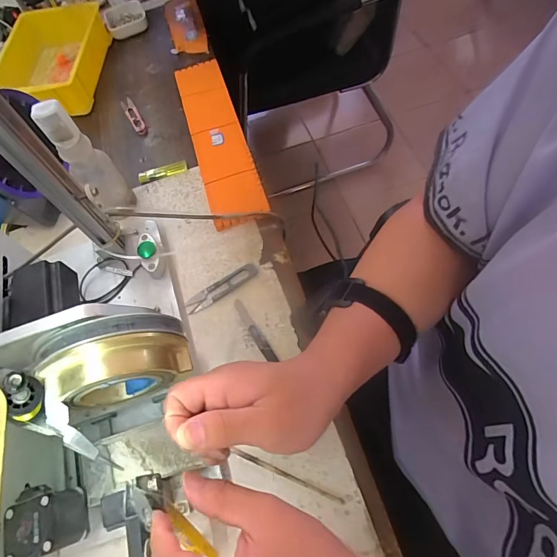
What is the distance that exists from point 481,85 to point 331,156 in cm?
71.1

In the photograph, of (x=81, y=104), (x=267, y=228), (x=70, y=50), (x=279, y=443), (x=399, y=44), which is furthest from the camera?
(x=399, y=44)

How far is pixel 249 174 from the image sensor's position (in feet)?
1.769

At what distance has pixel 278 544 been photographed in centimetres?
23.8

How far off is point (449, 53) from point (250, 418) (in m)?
1.671

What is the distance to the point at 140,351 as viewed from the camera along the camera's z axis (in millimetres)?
281

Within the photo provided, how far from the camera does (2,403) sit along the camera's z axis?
17.4 centimetres

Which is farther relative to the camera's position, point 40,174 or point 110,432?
point 110,432

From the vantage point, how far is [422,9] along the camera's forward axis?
4.286 ft

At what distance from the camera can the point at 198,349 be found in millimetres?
459

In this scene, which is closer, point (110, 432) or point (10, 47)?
point (110, 432)

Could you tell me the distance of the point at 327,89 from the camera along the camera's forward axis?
0.990 metres

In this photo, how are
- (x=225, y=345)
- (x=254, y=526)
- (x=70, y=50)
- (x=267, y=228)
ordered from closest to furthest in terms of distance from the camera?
(x=254, y=526), (x=225, y=345), (x=267, y=228), (x=70, y=50)

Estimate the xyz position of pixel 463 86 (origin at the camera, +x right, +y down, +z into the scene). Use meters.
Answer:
(0.716, -0.763, 1.531)

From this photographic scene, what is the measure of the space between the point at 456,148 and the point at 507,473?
0.902 feet

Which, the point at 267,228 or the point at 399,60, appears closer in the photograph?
the point at 267,228

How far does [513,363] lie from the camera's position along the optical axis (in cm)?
30.4

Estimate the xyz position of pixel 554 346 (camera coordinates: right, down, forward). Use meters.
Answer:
(0.170, 0.041, 0.267)

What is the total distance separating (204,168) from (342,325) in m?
0.335

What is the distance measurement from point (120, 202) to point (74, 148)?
10.1 centimetres

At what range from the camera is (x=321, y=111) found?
1490mm

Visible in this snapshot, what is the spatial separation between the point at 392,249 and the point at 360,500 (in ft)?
0.810

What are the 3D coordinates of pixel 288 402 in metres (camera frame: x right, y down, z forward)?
(0.004, 0.086, 0.278)
